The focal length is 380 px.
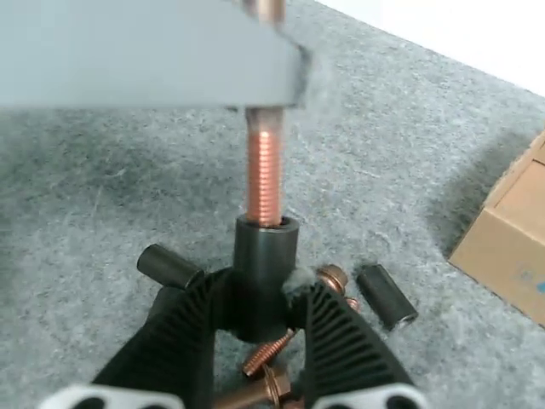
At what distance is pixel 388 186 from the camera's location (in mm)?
288

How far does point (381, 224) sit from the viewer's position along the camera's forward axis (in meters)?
0.261

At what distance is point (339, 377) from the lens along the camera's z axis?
0.274 feet

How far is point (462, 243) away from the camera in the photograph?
226mm

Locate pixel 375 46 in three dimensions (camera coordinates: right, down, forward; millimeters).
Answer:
(108, -183, 445)

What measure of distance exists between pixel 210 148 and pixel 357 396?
0.250m

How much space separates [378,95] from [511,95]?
14.2cm

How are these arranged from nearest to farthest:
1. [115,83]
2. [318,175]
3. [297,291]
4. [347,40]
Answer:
[115,83] < [297,291] < [318,175] < [347,40]

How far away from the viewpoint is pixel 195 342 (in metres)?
0.092

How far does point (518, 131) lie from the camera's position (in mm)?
351

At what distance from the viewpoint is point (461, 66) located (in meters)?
0.428

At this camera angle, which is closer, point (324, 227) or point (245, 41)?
point (245, 41)

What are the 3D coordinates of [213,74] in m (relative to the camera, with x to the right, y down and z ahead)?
(-0.014, -0.026, 0.076)

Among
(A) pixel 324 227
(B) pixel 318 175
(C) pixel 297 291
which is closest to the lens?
(C) pixel 297 291

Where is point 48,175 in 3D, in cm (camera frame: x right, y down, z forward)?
(-16.4, -2.1, 27.0)

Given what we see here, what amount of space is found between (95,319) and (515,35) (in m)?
0.447

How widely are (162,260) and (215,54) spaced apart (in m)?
0.161

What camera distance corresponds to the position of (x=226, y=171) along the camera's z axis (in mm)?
284

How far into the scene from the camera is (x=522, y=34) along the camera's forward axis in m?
0.385

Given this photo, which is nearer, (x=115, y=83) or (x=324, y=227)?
(x=115, y=83)

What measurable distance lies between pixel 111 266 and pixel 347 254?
0.141 meters

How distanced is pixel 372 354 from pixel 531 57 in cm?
42.2
